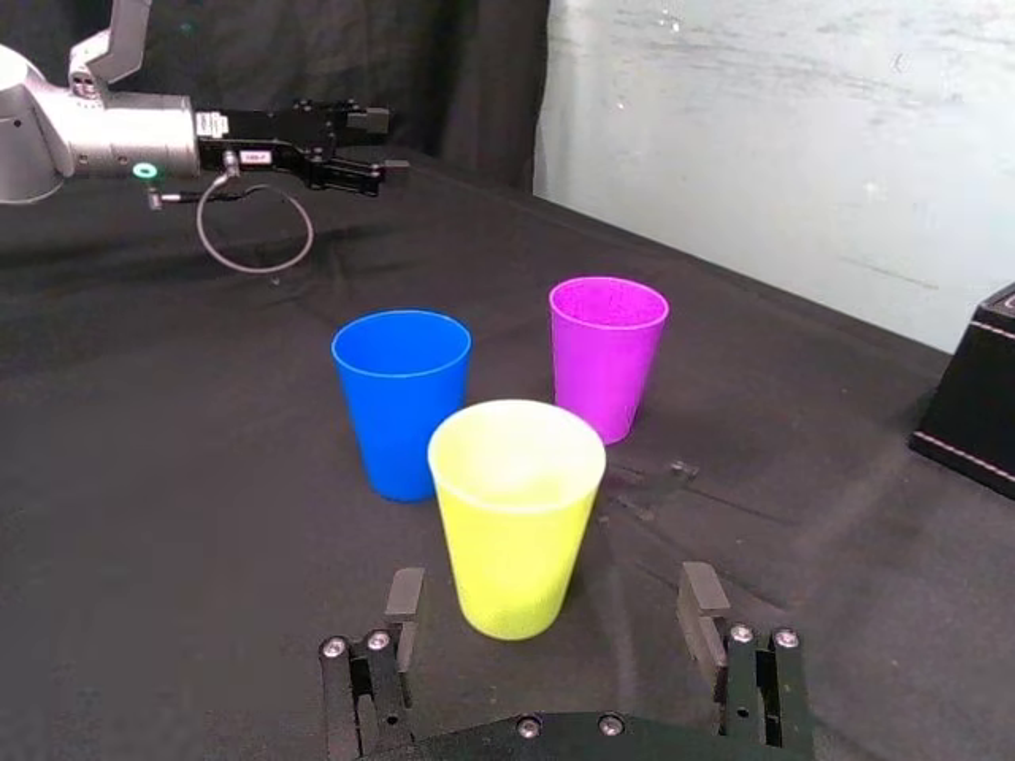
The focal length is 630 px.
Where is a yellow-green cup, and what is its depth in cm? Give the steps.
Position in the image: (516, 463)
Edges: (504, 400), (552, 622)
Size in pixels = sqrt((552 - 504)^2 + (622 - 400)^2) = 227 px
Real size ≈ 9.2 cm
Depth = focal length * real size / size in pixels = 630 * 9.2 / 227 = 25.5 cm
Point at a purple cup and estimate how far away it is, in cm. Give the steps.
Position in the image: (600, 384)
Edges: (552, 340), (650, 372)
Size in pixels = sqrt((650 - 552)^2 + (372 - 340)^2) = 103 px
Real size ≈ 5.6 cm
Depth = focal length * real size / size in pixels = 630 * 5.6 / 103 = 34.3 cm
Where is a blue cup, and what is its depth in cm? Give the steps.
Position in the image: (400, 360)
Edges: (401, 311), (401, 500)
Size in pixels = 500 - 311 = 189 px
Real size ≈ 9.5 cm
Depth = focal length * real size / size in pixels = 630 * 9.5 / 189 = 31.7 cm
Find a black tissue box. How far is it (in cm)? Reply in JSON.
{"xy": [968, 428], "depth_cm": 34.1}
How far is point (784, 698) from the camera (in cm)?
13.9
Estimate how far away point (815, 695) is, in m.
0.24
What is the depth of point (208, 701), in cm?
22.6
